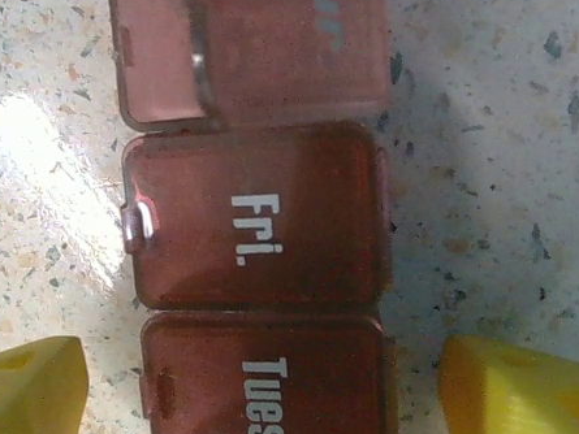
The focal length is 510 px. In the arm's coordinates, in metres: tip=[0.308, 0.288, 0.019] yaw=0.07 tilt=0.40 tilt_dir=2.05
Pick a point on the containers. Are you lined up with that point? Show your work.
Containers: pixel (254, 233)
Spot straight below the gripper: (261, 361)
Gap right in the picture ≈ 0.001 m
Gap up in the picture ≈ 0.027 m
Picture right, in the arm's axes = (cos(yaw), sin(yaw)) = (cos(0.07), sin(0.07)) = (0.998, 0.070)
Picture up, in the arm's axes = (-sin(yaw), cos(yaw)) = (-0.070, 0.998)
Move = gap right × picture right + gap up × picture up = 0.001 × (0.998, 0.070) + 0.027 × (-0.070, 0.998) = (-0.001, 0.027) m
New position = tip + move = (0.308, 0.288) + (-0.001, 0.027) = (0.307, 0.315) m
Length of the move = √((-0.001)² + 0.027²) = 0.027 m
Lined up (within 0.02 m)? 0.027 ≥ 0.02, so no
